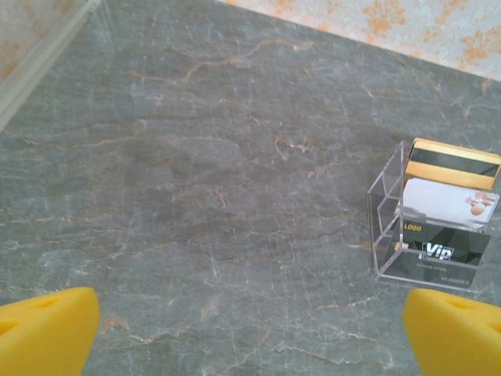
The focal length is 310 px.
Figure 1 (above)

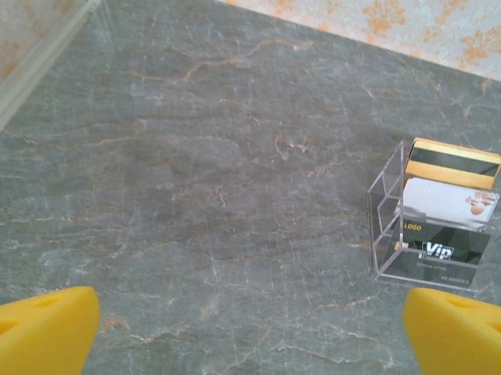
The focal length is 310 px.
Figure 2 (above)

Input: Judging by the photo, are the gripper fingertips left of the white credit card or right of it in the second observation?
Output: Left
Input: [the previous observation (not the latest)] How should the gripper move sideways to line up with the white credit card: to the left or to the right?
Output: Right
